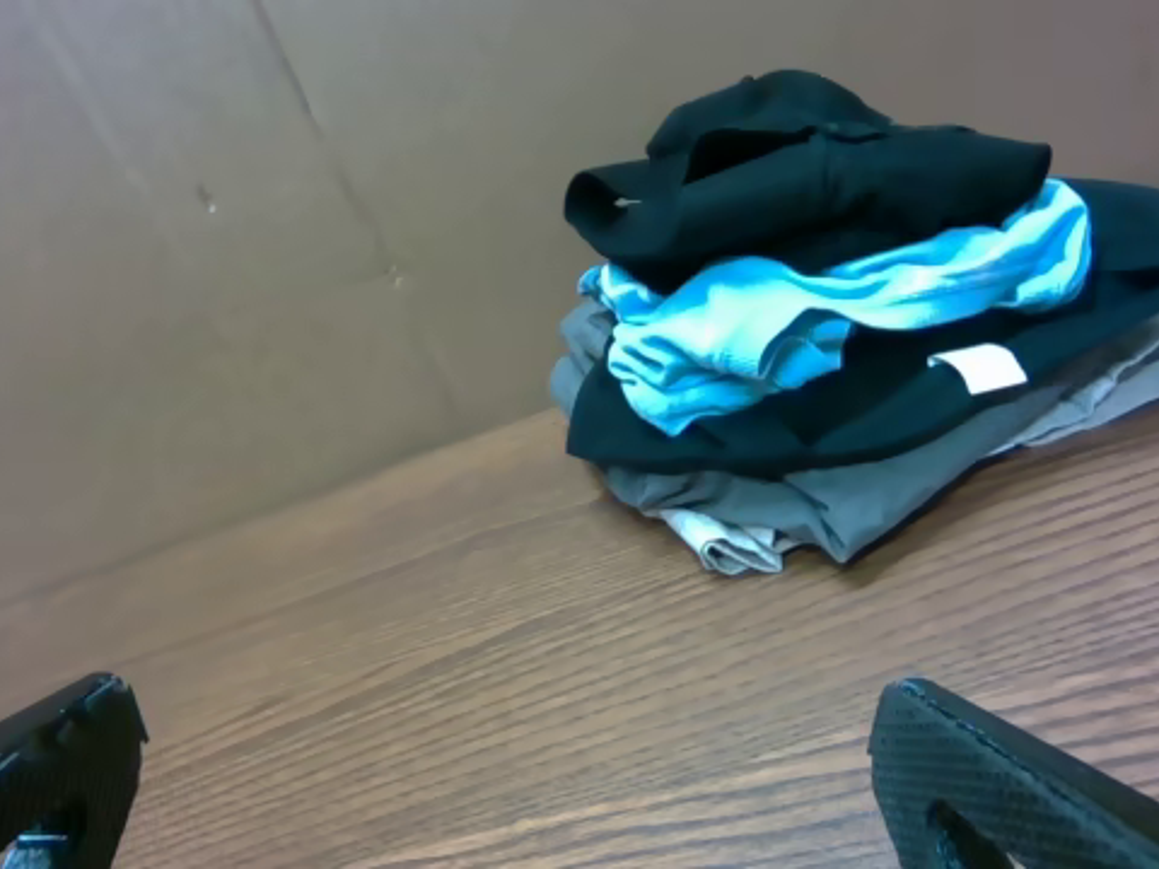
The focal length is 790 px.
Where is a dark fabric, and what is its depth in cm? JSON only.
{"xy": [778, 165], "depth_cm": 36.5}
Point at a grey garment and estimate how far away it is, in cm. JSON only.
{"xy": [740, 517], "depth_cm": 37.2}
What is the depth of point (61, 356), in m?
0.632
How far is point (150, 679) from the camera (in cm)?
51.4
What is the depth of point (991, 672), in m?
0.283
